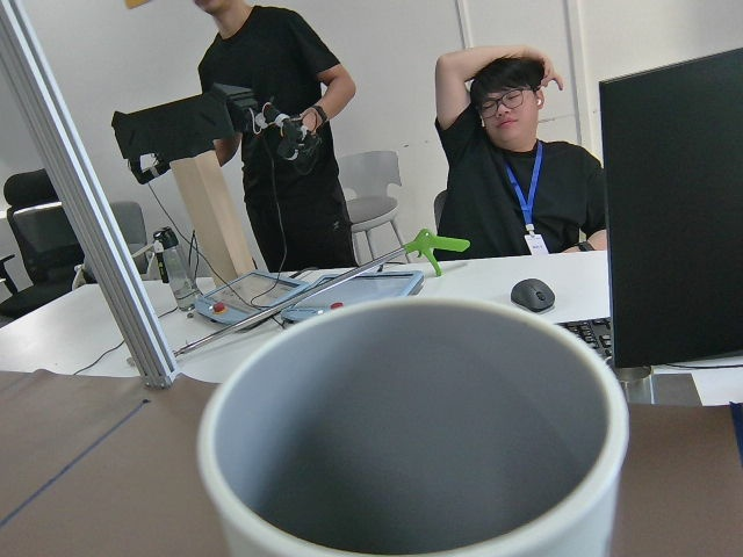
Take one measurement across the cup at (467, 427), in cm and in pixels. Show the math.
Actual size ≈ 7.5 cm
Edge pixels: (200, 427), (627, 427)
Size in pixels = 627 − 200 = 427 px
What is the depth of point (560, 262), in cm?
122.0
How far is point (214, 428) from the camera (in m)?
0.100
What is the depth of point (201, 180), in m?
1.488
